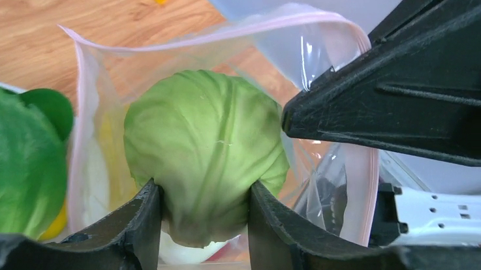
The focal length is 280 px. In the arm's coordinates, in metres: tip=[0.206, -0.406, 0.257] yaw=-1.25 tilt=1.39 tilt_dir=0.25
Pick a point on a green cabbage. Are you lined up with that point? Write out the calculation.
Green cabbage: pixel (203, 145)
Spot straight below the gripper: (207, 184)
Error right in the picture ≈ -0.013 m
Error up in the picture ≈ 0.005 m
Picture right, in the arm's axes = (cos(yaw), sin(yaw)) = (cos(-1.25), sin(-1.25)) = (0.315, -0.949)
Picture up, in the arm's axes = (-sin(yaw), cos(yaw)) = (0.949, 0.315)
Move = error right × picture right + error up × picture up = -0.013 × (0.315, -0.949) + 0.005 × (0.949, 0.315) = (0.001, 0.014) m
Target = tip + move = (0.206, -0.406) + (0.001, 0.014) = (0.207, -0.392) m
Length of the move = √(0.001² + 0.014²) = 0.014 m
Lined up (within 0.02 m)? 0.014 < 0.02, so yes
